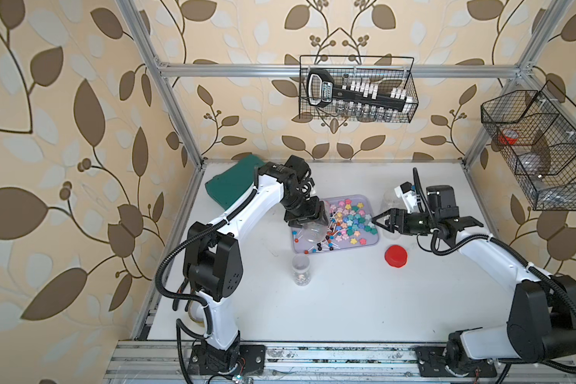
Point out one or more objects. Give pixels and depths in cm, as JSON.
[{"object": "open clear jar of candies", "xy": [301, 264], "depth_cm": 84.6}, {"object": "black socket set holder", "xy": [363, 99], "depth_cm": 84.6}, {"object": "red lidded jar in basket", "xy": [510, 138], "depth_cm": 82.3}]
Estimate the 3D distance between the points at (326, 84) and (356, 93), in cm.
9.4
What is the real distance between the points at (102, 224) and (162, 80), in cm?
51.3
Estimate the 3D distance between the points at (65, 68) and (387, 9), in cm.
81.4
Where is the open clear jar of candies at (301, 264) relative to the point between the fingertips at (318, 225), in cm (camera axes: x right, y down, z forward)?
-5.3, 11.5, -0.6
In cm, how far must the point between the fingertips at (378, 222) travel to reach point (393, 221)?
9.7
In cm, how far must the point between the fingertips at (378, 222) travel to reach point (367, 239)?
14.8
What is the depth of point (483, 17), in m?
0.825
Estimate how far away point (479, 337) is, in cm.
59.7
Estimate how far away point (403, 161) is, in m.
1.268
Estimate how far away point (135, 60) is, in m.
0.884
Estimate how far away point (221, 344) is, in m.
0.623
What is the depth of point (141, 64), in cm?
89.0
